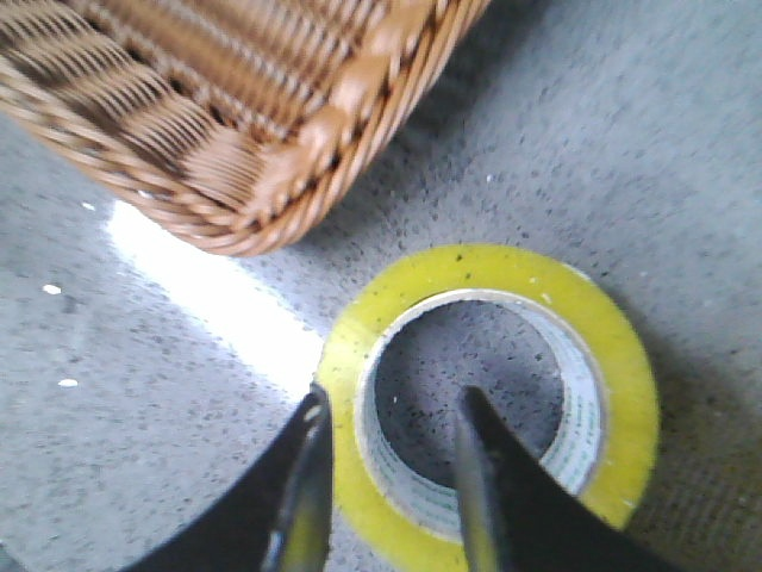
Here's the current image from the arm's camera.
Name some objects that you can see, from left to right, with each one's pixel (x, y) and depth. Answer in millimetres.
1. brown wicker basket: [236, 126], 229 mm
2. yellow tape roll: [601, 452], 184 mm

